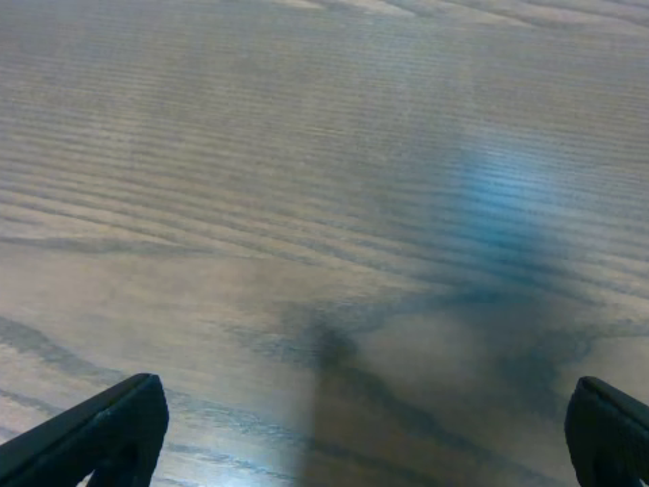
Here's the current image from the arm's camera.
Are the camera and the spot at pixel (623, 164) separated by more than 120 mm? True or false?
true

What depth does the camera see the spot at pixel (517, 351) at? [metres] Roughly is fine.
approximately 0.18 m

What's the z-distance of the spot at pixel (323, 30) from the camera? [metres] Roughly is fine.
approximately 0.28 m

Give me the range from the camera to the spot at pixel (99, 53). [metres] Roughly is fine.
approximately 0.29 m

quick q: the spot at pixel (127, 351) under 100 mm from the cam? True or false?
false

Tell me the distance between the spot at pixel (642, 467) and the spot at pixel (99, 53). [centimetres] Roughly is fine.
approximately 34 cm

